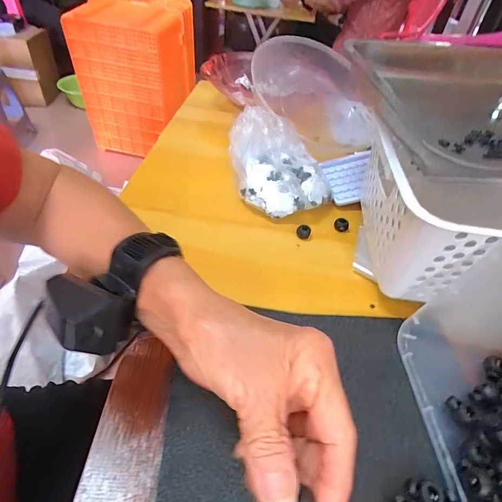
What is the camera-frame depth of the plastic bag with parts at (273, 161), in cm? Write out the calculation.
Opposite edges: (245, 106), (297, 211)
True span parallel to the image plane ~ 16.1 cm
Apparent span = sqrt((297 - 245)**2 + (211 - 106)**2) = 117 px
Focal length ~ 330 px
Depth = focal length * true span / apparent span = 330 * 16.1 / 117 = 45.4 cm
